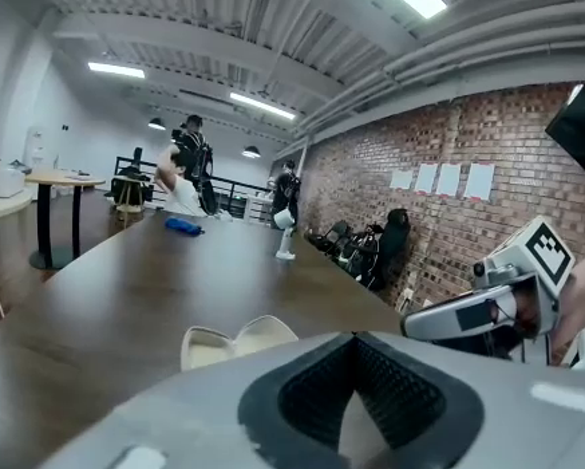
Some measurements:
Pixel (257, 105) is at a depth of 134 in.
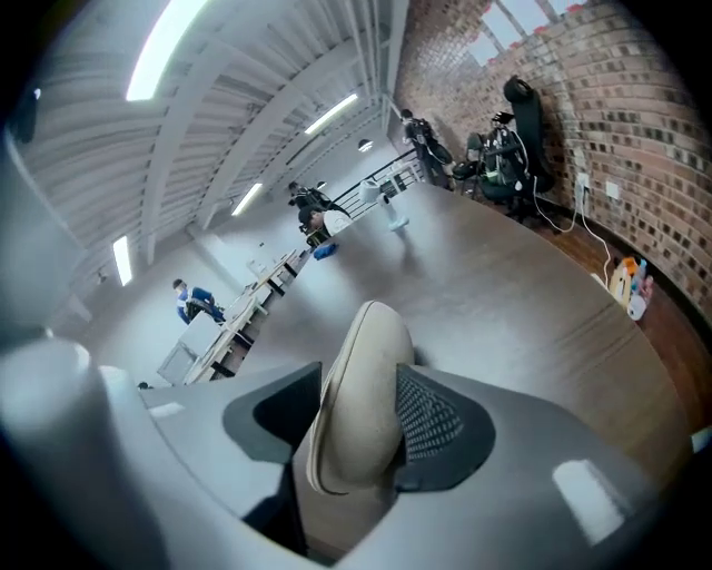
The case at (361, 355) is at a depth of 5 in.
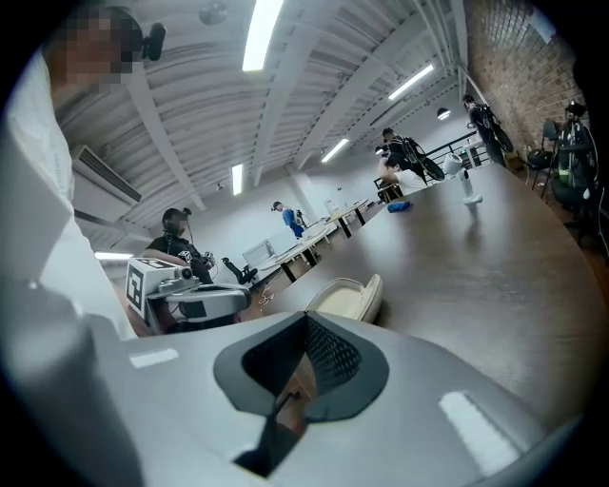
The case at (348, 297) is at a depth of 13 in.
